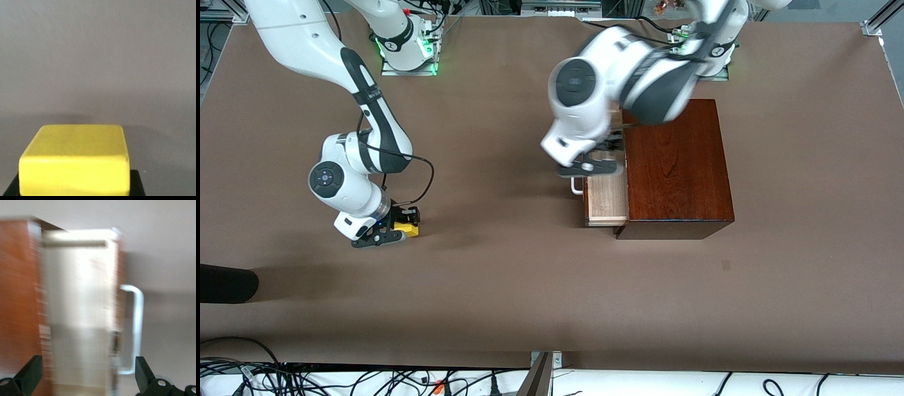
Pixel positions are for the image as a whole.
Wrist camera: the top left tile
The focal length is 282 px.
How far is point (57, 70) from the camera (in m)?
0.20
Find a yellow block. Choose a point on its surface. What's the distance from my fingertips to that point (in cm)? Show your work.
Where the fingertips would meet: pixel (80, 185), depth ≈ 16.4 cm
Yellow block: pixel (75, 176), depth ≈ 12.6 cm
Ahead = object depth − fingertip depth = 12.6 − 16.4 = -3.8 cm
Right of the fingertips ≈ 0.0 cm
Down from the fingertips ≈ -1.8 cm
Total distance = √(ahead² + right² + down²) = √((-3.8)² + 0.0² + (-1.8)²) = 4.2 cm
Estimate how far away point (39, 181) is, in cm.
12.7
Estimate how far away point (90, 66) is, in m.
0.20
